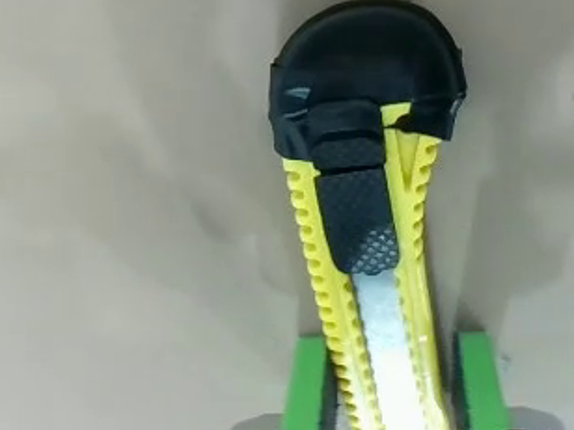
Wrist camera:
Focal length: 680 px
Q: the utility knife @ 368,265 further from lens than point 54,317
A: no
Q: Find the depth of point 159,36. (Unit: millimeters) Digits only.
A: 135
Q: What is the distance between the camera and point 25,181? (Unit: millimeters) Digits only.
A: 155
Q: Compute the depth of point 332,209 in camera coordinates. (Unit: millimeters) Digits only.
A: 132
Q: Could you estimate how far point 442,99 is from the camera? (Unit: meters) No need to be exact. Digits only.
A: 0.12
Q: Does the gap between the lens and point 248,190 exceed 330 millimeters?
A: no
